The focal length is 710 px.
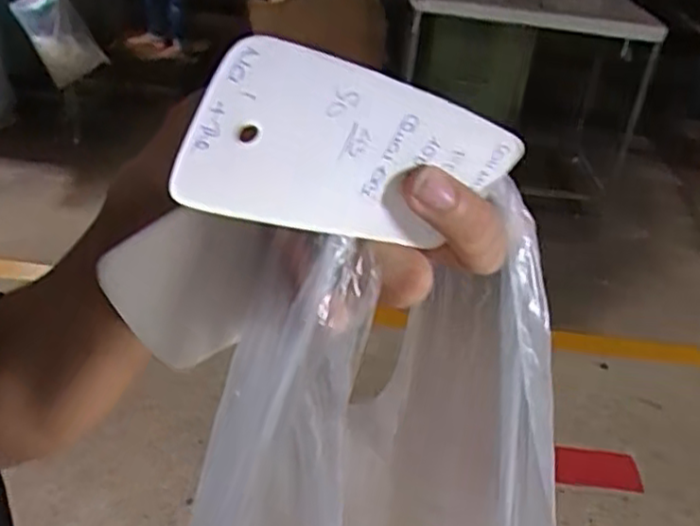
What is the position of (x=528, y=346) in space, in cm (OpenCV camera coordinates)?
(6.3, 2.9, 24.9)

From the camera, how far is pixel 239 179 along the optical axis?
0.192m

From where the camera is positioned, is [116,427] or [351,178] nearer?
[351,178]

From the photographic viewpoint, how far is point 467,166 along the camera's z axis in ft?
0.710

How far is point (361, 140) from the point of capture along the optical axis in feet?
0.653

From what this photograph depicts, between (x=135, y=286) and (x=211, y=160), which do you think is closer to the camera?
(x=211, y=160)

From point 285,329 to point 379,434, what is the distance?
0.564ft

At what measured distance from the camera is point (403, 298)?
0.231m

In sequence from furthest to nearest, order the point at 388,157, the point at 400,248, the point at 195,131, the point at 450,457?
the point at 450,457 > the point at 400,248 > the point at 388,157 > the point at 195,131

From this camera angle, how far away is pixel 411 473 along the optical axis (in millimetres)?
405

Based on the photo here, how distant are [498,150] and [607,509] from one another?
1842mm

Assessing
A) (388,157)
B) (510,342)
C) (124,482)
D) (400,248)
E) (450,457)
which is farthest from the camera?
(124,482)

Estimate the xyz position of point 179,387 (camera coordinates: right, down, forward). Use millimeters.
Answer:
(-414, 302, 1721)

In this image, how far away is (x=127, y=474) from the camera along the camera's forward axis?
1652 mm

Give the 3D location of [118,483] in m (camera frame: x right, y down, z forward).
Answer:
(-0.535, 0.511, 1.642)

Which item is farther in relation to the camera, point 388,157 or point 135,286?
point 135,286

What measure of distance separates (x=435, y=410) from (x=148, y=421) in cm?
146.6

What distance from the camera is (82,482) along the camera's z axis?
160.4cm

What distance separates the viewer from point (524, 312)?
236mm

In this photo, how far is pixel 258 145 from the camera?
18.7 cm

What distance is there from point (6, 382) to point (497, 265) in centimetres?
25.8

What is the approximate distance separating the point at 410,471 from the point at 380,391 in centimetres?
6.1

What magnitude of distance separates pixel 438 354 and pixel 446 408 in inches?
1.61
